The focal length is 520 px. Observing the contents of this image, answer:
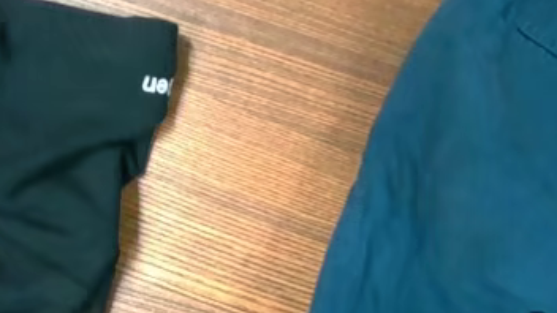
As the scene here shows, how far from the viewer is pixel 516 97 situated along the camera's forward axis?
27.5cm

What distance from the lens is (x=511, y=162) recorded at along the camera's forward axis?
10.54 inches

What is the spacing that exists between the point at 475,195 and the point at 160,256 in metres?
0.16

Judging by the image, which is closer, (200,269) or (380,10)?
(200,269)

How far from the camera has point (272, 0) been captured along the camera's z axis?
0.952 feet

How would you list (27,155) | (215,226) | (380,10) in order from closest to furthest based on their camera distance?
1. (27,155)
2. (215,226)
3. (380,10)

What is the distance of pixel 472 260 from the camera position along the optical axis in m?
0.25

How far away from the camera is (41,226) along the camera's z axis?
238 millimetres

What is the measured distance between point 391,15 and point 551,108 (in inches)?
4.15

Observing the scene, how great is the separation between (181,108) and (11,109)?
0.08 metres

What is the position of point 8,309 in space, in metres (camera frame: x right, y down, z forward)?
(-0.114, 0.065, 0.226)

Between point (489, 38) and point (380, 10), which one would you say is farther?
point (380, 10)

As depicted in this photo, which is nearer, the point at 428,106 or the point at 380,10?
the point at 428,106

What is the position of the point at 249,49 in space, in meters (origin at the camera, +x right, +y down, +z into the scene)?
(-0.016, -0.058, 0.284)

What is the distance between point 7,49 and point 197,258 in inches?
5.38

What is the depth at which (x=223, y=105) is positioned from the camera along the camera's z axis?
277 mm

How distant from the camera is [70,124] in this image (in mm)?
251

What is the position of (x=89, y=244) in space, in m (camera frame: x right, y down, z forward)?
(-0.084, 0.039, 0.237)

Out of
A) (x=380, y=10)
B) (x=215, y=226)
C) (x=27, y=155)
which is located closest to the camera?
(x=27, y=155)

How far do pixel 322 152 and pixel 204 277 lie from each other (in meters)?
0.09

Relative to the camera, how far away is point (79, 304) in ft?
0.76

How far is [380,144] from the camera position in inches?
9.92

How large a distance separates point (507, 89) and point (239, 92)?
0.15m
